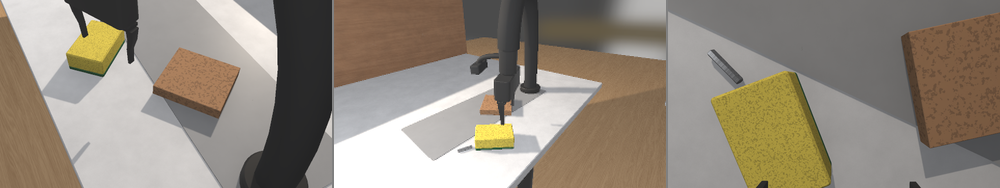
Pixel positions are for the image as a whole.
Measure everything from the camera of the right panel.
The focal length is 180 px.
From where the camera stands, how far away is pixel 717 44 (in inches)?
7.29

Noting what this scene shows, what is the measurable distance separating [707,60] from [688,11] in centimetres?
4.9

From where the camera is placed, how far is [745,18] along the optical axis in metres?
0.181

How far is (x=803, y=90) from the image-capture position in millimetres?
189

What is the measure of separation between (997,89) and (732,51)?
25.8cm

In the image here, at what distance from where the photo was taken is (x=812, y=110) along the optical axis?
0.627 feet

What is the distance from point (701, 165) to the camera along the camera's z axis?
196 millimetres

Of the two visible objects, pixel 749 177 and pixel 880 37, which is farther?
pixel 880 37

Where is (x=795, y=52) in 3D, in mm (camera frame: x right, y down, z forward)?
(-38, -41, 184)

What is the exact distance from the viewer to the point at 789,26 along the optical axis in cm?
18.2

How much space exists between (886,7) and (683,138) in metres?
0.247

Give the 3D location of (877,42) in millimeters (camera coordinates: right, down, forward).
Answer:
(44, -52, 183)

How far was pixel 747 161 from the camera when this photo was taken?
0.157 meters

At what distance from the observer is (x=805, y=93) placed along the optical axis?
0.622 ft

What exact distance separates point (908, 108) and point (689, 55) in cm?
22.9
